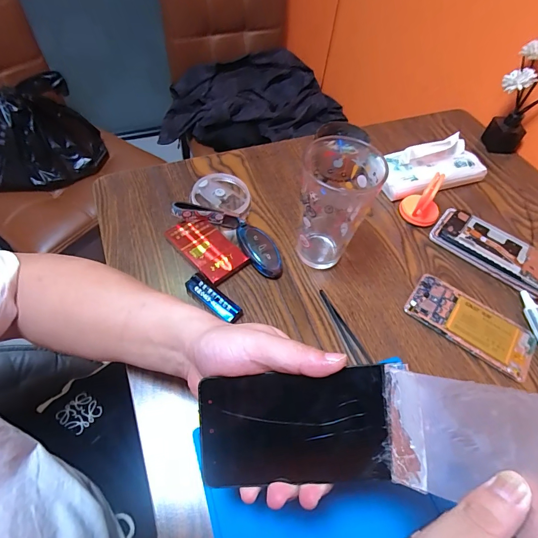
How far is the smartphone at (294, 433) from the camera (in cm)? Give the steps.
Edges: (200, 433), (387, 421)
Actual span parallel to the image plane ≈ 13.1 cm
Span in pixels = √((387 - 200)² + (433 - 421)²) = 187 px
Focal length ≈ 350 px
Depth = focal length · actual span / span in pixels = 350 · 13.1 / 187 = 24.5 cm
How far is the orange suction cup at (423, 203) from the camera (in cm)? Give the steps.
Edges: (399, 213), (444, 177)
Actual span parallel to the image plane ≈ 8.0 cm
Span in pixels = √((444 - 399)² + (213 - 177)²) = 58 px
Depth = focal length · actual span / span in pixels = 350 · 8.0 / 58 = 48.3 cm
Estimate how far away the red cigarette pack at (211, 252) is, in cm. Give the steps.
Edges: (178, 222), (234, 273)
Actual span parallel to the image plane ≈ 9.5 cm
Span in pixels = √((234 - 178)² + (273 - 222)²) = 76 px
Depth = focal length · actual span / span in pixels = 350 · 9.5 / 76 = 43.8 cm
